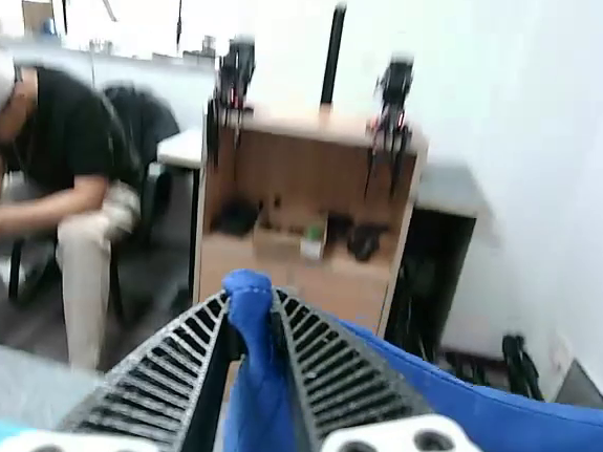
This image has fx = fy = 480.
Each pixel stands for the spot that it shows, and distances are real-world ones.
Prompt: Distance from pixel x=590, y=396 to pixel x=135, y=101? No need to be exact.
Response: Approximately 169 cm

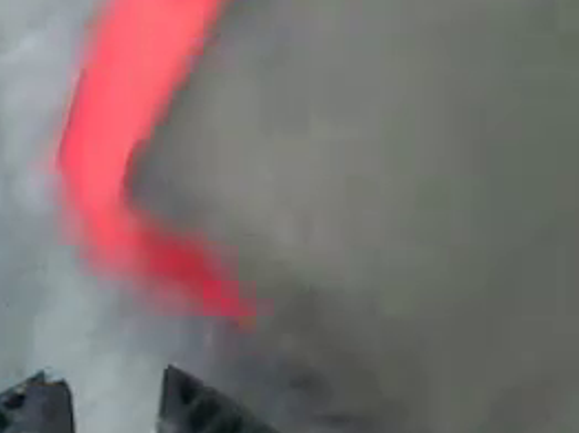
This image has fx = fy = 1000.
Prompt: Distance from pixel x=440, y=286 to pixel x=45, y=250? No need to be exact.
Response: Approximately 7 cm

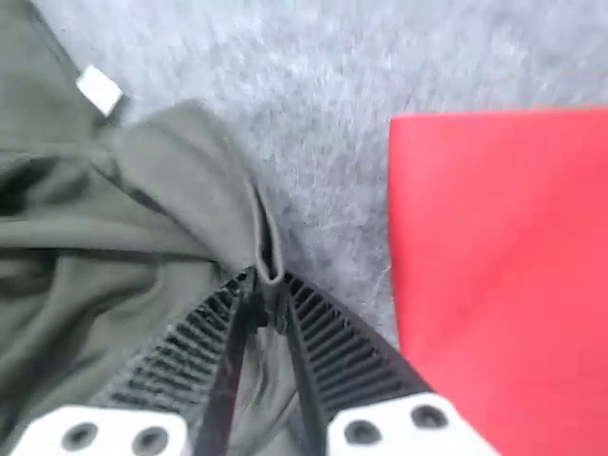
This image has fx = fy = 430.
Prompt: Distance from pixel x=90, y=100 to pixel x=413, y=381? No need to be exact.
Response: Approximately 19 cm

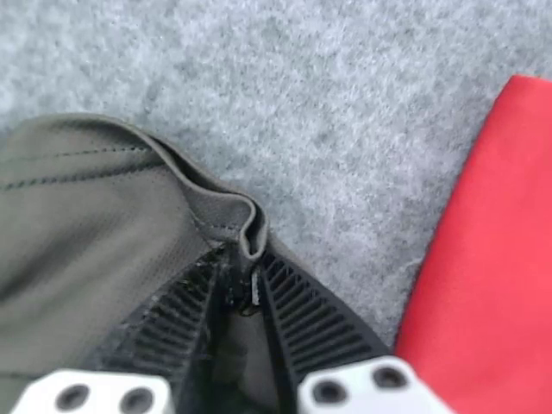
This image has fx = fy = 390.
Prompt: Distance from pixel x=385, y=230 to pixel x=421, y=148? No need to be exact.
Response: Approximately 3 cm

